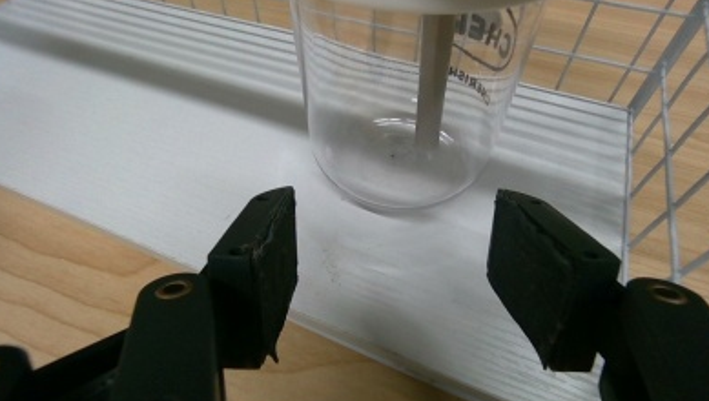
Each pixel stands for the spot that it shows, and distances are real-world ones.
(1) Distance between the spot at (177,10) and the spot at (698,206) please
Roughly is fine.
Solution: about 309 millimetres
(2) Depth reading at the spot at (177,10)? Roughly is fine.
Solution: about 260 millimetres
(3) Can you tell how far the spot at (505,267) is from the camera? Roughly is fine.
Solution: about 94 millimetres
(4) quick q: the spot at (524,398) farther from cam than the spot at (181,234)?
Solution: no
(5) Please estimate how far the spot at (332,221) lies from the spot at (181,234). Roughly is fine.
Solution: about 58 millimetres
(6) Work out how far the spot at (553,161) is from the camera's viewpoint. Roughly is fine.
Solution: about 169 millimetres
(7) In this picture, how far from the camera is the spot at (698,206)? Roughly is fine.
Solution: about 171 millimetres
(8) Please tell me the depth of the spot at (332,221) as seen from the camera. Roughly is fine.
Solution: about 153 millimetres
